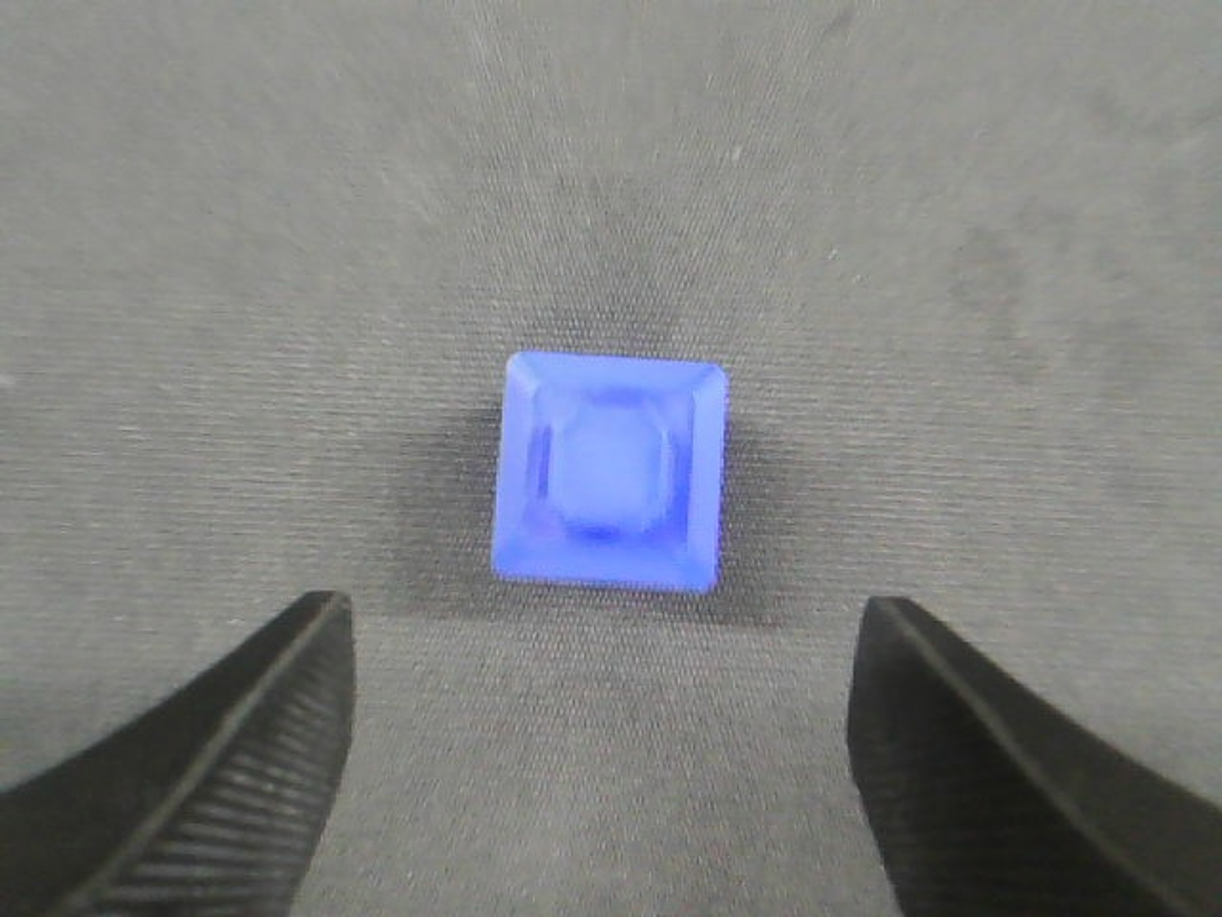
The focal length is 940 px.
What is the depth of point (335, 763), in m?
0.111
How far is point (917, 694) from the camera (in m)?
0.100
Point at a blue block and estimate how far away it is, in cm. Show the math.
Position in the image: (613, 440)
Opposite edges: (603, 582), (619, 357)
Span in pixels = sqrt((619 - 603)^2 + (582 - 357)^2) = 226 px
Real span ≈ 4.6 cm
Depth = focal length * real span / span in pixels = 940 * 4.6 / 226 = 19.1 cm
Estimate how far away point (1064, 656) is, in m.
0.264
